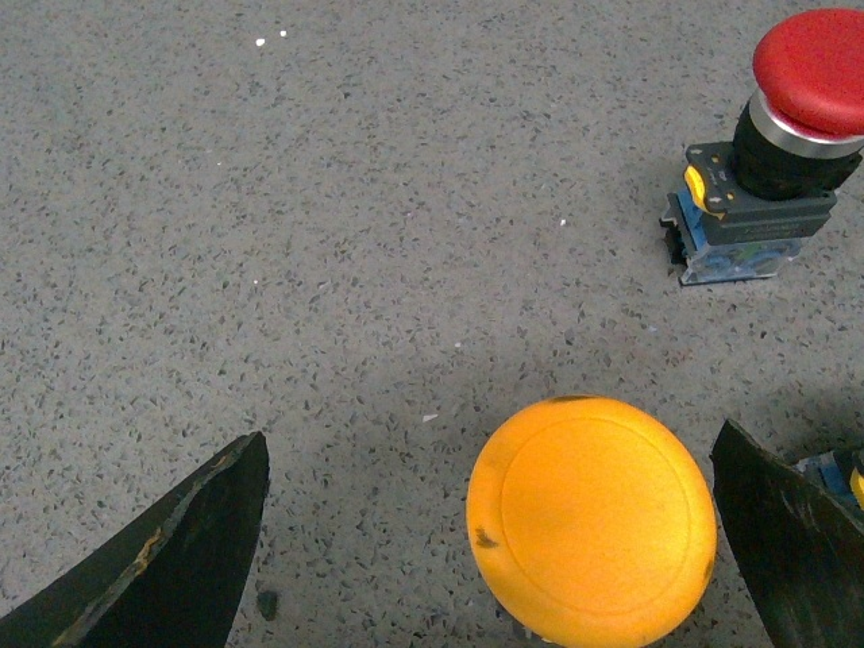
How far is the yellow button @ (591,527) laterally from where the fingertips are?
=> right 1.6 cm
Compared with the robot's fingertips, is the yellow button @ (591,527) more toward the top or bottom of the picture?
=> bottom
